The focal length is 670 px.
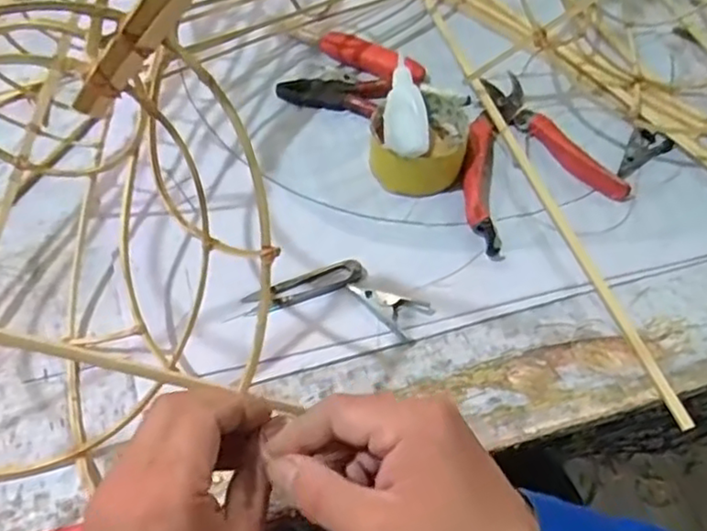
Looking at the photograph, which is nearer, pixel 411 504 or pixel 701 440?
pixel 411 504

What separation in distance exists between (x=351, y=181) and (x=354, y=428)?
304 mm

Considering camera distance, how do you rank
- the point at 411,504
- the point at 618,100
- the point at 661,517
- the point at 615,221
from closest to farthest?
the point at 411,504 < the point at 615,221 < the point at 618,100 < the point at 661,517

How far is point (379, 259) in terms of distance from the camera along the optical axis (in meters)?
0.531

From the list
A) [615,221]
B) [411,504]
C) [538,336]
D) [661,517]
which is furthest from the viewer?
[661,517]

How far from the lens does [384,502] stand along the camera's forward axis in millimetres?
285

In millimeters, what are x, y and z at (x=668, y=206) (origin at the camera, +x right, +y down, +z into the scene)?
(261, -49, 554)

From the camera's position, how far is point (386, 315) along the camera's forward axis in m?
0.494

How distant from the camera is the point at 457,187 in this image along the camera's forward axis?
0.557m

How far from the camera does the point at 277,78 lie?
63.8cm

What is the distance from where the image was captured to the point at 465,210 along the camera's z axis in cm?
54.2

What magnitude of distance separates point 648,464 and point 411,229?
833 mm

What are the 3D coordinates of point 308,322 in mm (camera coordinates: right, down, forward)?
(-33, 42, 492)

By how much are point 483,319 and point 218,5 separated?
0.420 meters

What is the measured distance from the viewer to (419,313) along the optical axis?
49.9 cm

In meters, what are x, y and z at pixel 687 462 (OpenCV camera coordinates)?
(0.568, 0.336, 1.137)

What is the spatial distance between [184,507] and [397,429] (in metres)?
0.095

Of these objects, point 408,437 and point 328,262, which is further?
point 328,262

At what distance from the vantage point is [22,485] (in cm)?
43.1

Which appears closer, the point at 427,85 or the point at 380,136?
the point at 380,136

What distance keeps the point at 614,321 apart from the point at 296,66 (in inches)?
14.66

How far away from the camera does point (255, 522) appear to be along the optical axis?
1.028 ft

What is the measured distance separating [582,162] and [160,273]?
35.8 cm
